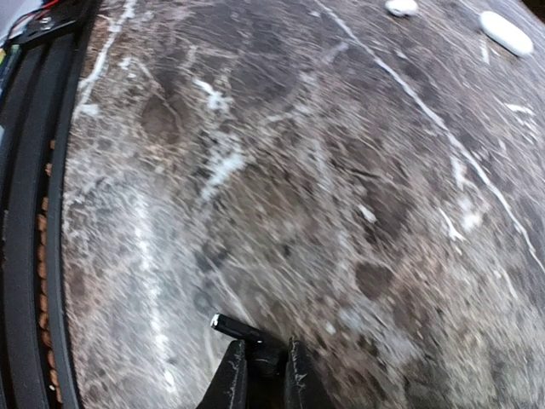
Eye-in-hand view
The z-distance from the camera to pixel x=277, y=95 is 5.8 in.
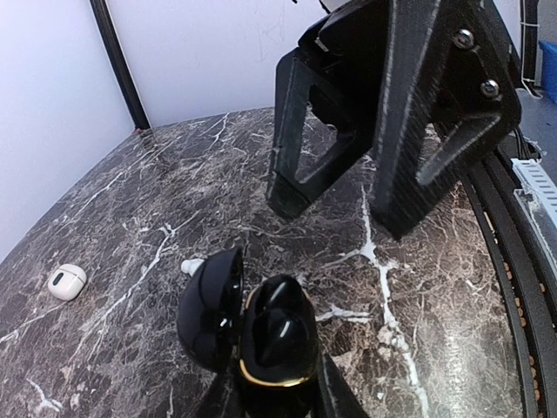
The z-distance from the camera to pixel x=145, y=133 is 27.6 in.
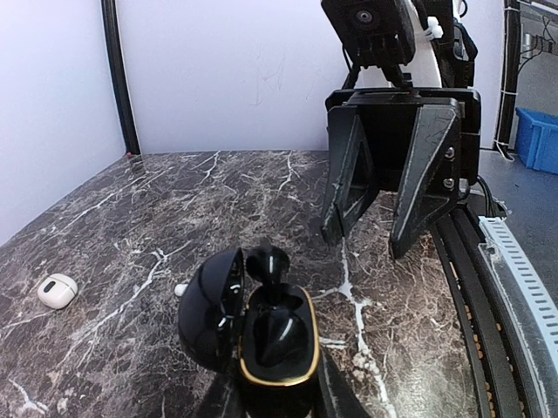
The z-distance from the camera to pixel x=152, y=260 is 13.7 in.
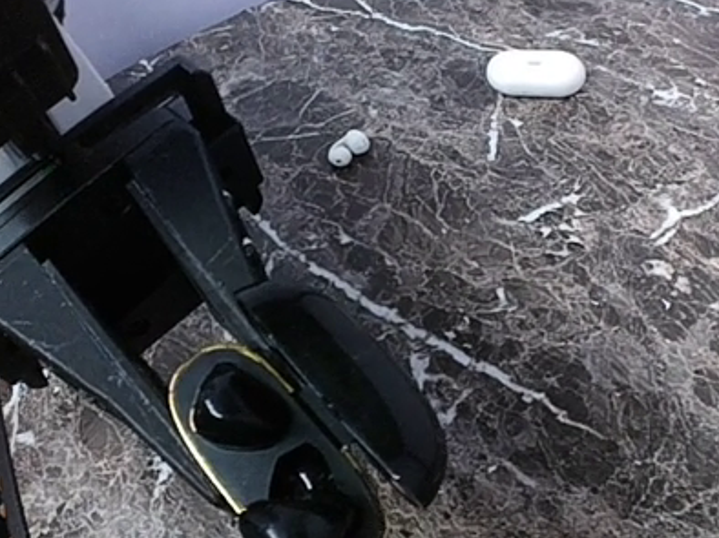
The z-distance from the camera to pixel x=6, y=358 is 6.3 in.
